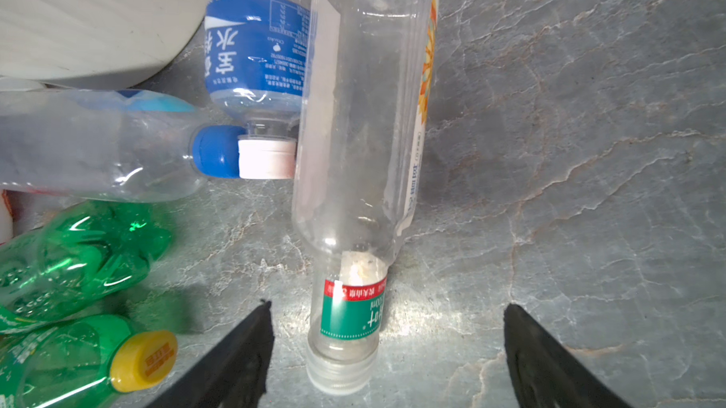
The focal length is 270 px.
Reading across the image the way English is read, which one comes earlier, the blue label seen at 256,26 or the green-labelled bottle seen at 84,258?
A. the blue label
B. the green-labelled bottle
B
One person says the green-labelled bottle seen at 84,258 is left of the blue label seen at 256,26 in the camera view; another says right. Which word did the correct person use: right or left?
A. left
B. right
A
When handing tools across in bottom-to-top image order, which of the blue label seen at 256,26 or the green-labelled bottle seen at 84,258 passes over first?
A. the blue label
B. the green-labelled bottle
B
Scanning the photo from top to bottom, do you reach the green-labelled bottle seen at 84,258 after the blue label seen at 256,26?
A. yes
B. no
A
